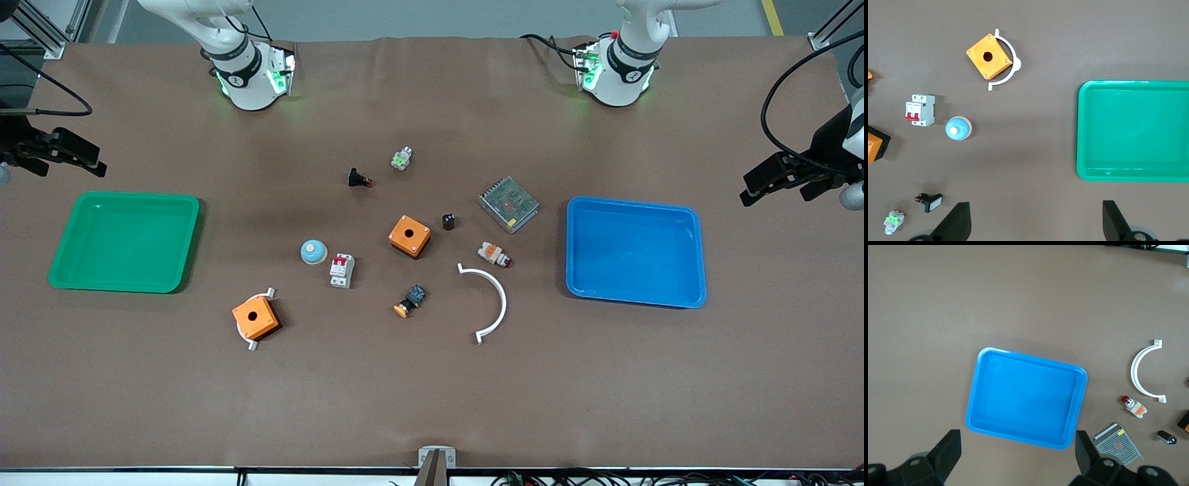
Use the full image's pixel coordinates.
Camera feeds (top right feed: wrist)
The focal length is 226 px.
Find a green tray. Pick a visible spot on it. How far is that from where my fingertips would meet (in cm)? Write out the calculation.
Where the fingertips would meet: pixel (1036, 205), depth ≈ 16.4 cm
Green tray: pixel (1082, 89), depth ≈ 55.8 cm
Ahead = object depth − fingertip depth = 55.8 − 16.4 = 39.4 cm
Right of the fingertips ≈ 8.7 cm
Down from the fingertips ≈ -14.2 cm
Straight-line distance = √(ahead² + right² + down²) = √(39.4² + 8.7² + (-14.2)²) = 42.8 cm
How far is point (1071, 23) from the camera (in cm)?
55.5
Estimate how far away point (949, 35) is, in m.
0.566
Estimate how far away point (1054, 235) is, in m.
0.657
